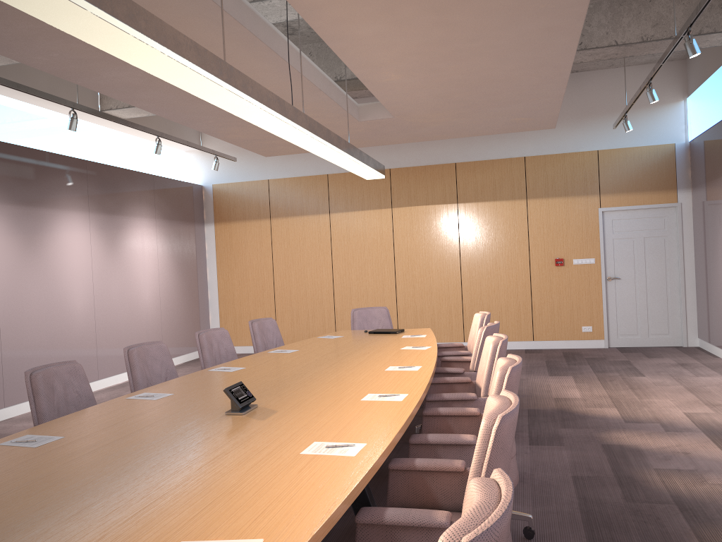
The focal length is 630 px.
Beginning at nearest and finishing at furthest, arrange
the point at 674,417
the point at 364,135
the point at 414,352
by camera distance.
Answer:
the point at 414,352 < the point at 674,417 < the point at 364,135

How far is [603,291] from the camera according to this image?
960cm

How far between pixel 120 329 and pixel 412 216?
4.82m

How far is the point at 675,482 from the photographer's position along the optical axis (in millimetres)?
3985

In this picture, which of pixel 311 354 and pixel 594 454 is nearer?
pixel 594 454

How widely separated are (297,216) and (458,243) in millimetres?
2817

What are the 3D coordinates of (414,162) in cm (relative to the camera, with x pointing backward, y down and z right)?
(-1030, -178, 88)

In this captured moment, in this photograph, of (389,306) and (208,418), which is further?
(389,306)

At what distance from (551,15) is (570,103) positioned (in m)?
5.86

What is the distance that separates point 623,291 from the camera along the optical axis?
959 centimetres

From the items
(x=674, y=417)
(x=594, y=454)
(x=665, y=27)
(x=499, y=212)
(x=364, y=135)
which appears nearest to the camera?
(x=594, y=454)

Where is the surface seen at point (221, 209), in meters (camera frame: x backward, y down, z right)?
(-11.17, -1.10, -2.50)

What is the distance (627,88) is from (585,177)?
145 cm

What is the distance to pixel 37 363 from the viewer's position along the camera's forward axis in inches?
286

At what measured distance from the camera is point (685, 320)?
932 centimetres

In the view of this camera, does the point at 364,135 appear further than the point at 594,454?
Yes

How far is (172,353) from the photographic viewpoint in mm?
10041

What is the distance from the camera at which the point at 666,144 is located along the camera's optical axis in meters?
9.34

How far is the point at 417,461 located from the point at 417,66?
353cm

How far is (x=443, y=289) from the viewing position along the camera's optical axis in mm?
10228

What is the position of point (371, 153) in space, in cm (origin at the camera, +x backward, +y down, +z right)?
(-1047, -197, 17)

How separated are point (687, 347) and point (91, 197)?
875 centimetres

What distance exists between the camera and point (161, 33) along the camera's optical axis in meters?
2.56
